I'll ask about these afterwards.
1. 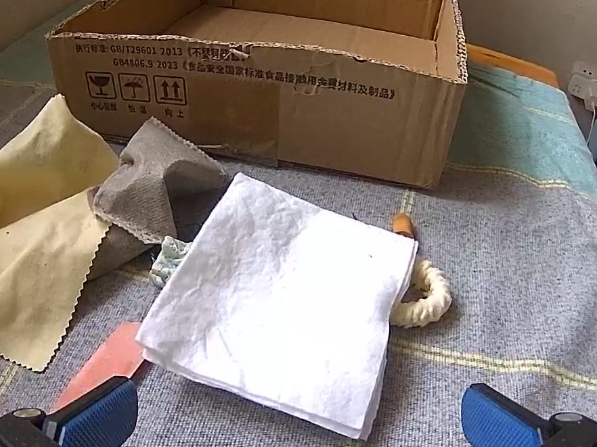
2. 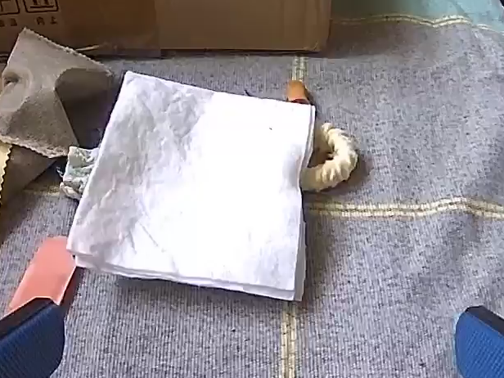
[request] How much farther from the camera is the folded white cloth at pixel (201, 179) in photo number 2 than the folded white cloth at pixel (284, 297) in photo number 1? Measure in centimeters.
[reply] 5.4 centimeters
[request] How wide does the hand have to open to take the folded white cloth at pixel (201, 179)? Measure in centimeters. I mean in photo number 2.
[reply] 9.2 centimeters
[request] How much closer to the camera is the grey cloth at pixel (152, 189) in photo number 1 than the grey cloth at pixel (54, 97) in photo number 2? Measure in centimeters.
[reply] 4.7 centimeters
